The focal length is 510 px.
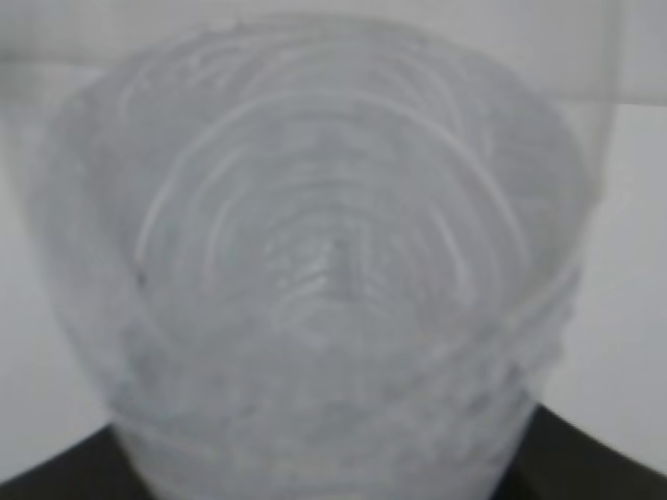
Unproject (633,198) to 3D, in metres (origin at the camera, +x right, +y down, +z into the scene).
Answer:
(0.184, -0.020, 0.319)

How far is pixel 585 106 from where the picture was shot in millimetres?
405

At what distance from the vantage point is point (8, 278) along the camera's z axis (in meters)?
0.257

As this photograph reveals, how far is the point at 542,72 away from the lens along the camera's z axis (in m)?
0.401

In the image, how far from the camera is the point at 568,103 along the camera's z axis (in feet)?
1.326

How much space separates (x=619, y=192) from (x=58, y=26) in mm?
428

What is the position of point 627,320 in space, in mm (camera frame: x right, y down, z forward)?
(140, 43, 248)

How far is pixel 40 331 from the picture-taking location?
234 millimetres

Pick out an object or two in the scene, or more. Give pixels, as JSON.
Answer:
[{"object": "bottle", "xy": [324, 259]}]

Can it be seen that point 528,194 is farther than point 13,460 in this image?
Yes

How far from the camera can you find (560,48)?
1.268 feet

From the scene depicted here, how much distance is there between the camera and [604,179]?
0.333 metres

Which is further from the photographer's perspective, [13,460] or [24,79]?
[24,79]

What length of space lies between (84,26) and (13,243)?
8.42 inches

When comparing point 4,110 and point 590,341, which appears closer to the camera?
point 590,341

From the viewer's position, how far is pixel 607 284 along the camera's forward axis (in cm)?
26.5

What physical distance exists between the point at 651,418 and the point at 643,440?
1.2cm

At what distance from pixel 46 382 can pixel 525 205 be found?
271 millimetres
